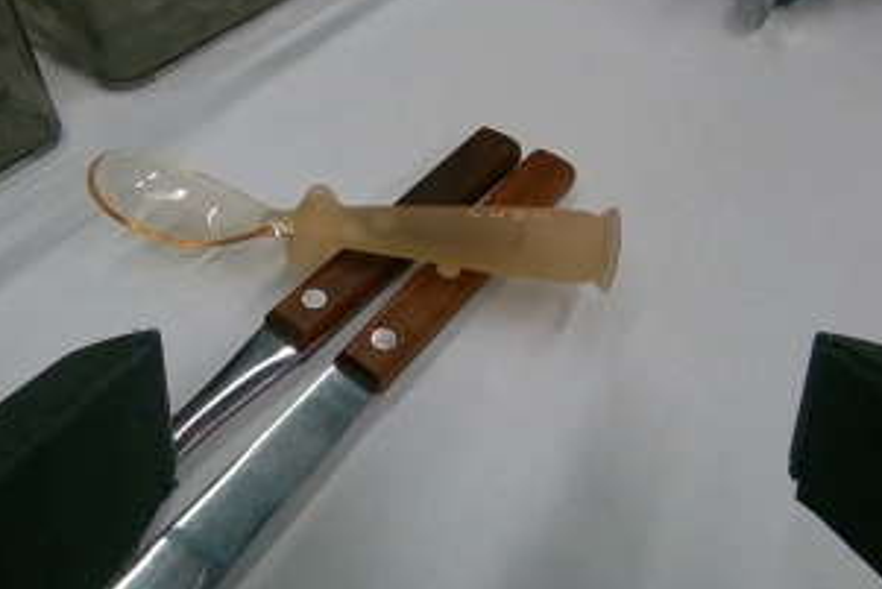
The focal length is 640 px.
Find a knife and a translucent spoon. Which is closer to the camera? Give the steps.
Knife: pixel (180, 567), depth ≈ 11.8 cm
Translucent spoon: pixel (531, 244), depth ≈ 14.9 cm
Compare the depths: 11.8 < 14.9
Closer: knife
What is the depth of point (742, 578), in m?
0.128
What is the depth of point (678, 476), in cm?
14.1
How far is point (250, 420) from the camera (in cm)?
13.9
